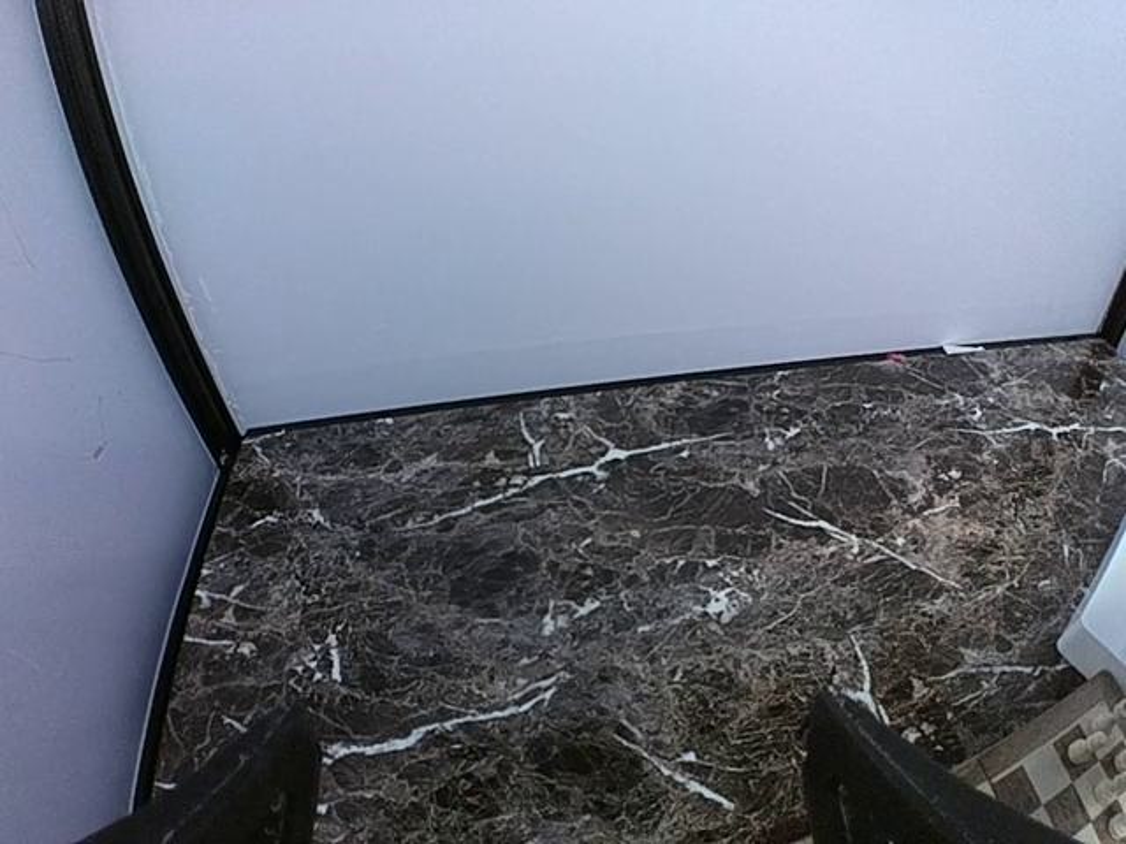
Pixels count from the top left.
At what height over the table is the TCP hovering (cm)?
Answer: 25.5
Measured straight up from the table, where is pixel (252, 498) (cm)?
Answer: 0.0
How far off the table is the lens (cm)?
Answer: 35.7
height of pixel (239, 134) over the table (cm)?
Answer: 28.2
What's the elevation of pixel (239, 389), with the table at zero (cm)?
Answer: 3.7
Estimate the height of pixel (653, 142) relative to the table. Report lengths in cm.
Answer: 22.4
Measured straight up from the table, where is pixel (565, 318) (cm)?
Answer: 6.4
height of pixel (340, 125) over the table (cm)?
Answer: 26.9
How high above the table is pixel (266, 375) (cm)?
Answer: 4.7
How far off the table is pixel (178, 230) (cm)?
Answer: 21.3
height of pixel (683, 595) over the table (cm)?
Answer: 0.0
